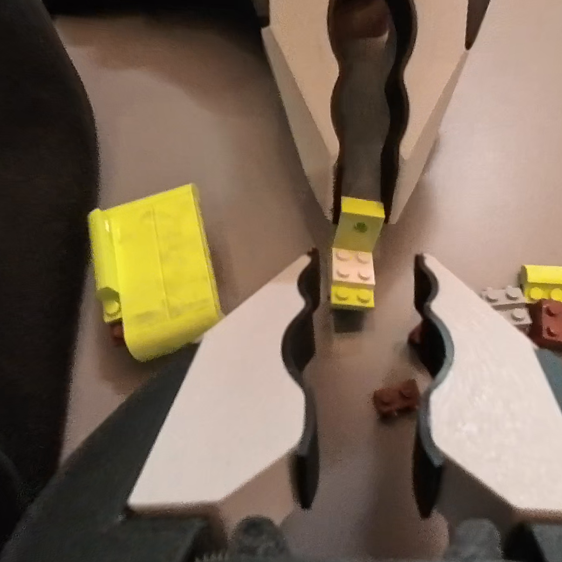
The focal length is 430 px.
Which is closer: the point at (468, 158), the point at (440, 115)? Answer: the point at (440, 115)
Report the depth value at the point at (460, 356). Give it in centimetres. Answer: 8.4 centimetres
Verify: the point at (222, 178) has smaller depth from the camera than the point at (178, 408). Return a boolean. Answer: false
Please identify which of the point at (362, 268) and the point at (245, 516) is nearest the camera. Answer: the point at (245, 516)
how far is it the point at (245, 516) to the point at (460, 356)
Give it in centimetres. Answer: 5.0 centimetres
